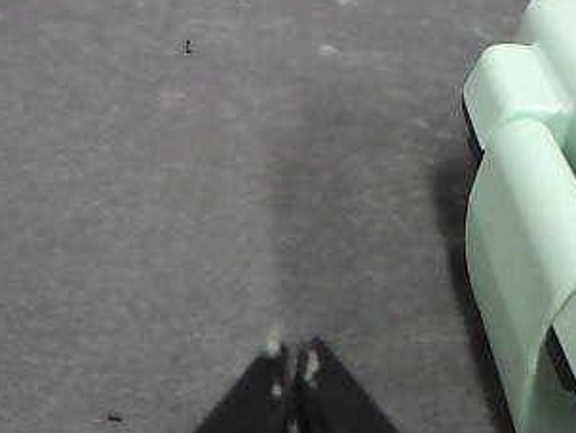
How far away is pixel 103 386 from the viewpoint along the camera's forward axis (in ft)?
0.87

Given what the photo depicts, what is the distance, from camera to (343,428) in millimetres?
94

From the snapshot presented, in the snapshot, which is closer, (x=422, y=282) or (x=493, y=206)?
(x=493, y=206)

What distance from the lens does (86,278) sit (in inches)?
11.92

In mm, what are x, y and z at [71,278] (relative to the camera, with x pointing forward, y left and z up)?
(302, 75, -21)

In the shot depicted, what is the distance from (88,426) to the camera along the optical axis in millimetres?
253

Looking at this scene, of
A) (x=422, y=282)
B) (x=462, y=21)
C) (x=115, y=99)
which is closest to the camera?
(x=422, y=282)

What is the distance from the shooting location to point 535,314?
0.23 m

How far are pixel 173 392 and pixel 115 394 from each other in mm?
18

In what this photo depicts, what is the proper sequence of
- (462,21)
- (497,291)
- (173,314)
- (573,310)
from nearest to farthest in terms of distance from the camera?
(573,310)
(497,291)
(173,314)
(462,21)

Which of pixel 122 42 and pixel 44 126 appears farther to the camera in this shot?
pixel 122 42

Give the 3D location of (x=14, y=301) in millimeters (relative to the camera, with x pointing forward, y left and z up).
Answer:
(291, 91, -28)

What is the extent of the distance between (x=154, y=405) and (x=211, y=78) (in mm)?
207

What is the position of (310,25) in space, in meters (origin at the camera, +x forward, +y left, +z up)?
(0.492, -0.013, 0.111)

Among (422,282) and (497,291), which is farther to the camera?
(422,282)

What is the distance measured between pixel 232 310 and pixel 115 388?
0.05 meters

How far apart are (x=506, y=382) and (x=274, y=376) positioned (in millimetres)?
177

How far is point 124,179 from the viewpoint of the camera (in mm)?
352

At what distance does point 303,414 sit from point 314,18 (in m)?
0.42

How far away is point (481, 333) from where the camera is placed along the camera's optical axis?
30.0 centimetres

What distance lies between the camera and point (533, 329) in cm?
23.6

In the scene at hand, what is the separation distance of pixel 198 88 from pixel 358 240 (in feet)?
0.43

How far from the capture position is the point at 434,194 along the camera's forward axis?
14.36 inches
